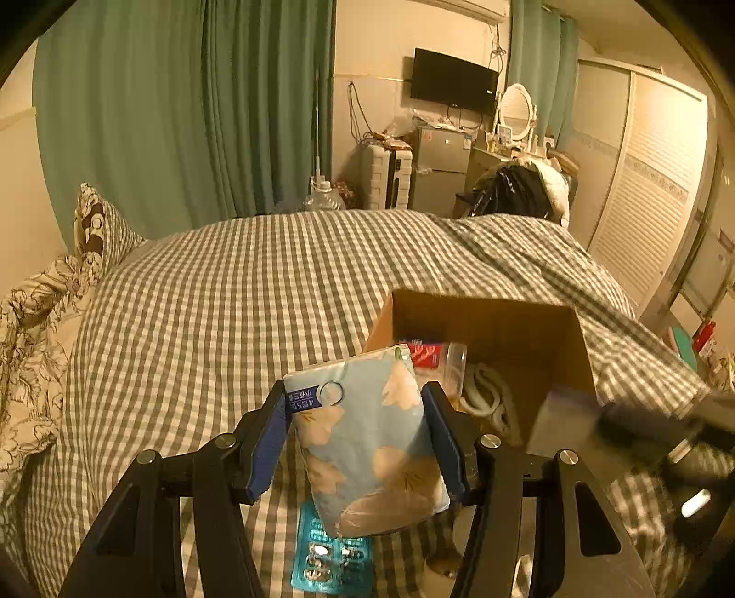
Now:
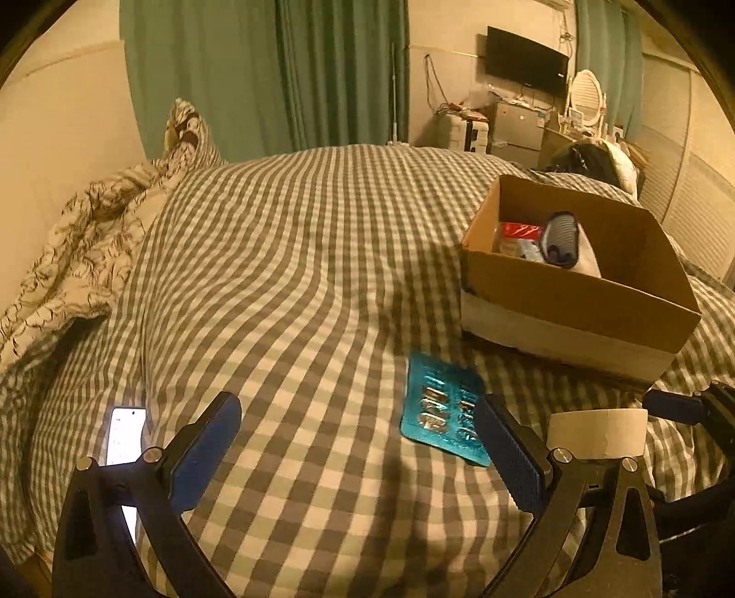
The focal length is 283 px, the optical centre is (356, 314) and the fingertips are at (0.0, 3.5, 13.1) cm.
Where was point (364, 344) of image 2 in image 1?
[260, 506]
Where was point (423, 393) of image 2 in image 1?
[309, 549]
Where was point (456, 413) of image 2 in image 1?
[339, 561]
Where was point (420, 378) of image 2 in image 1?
[308, 533]
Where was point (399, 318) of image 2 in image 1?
[293, 461]
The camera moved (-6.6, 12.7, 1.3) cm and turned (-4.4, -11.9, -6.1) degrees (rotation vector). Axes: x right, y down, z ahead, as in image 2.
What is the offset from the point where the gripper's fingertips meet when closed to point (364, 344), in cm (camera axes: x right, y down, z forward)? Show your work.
Match in image 1: (260, 506)
Lens distortion: too large to triangulate
Depth ≈ 21.7 cm
Right of the camera = (x − centre x) × depth / focal length = (364 − 356) × 21.7 / 283 = 0.6 cm
Down from the camera = (y − centre y) × depth / focal length = (344 − 314) × 21.7 / 283 = 2.3 cm
Offset = (right, down, depth) − fingertips = (0.6, 2.3, 21.7) − (0.0, 3.5, 13.1) = (0.6, -1.2, 8.6) cm
Between the fingers? no
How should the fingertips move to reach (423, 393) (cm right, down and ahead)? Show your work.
Match in image 1: (309, 549)
Lens distortion: too large to triangulate
Depth ≈ 18.4 cm
Right of the camera ≈ 4.5 cm
Down from the camera ≈ 5.4 cm
Offset = (right, down, depth) − fingertips = (4.5, 5.4, 18.4) − (0.0, 3.5, 13.1) = (4.5, 1.9, 5.3) cm
Between the fingers? no
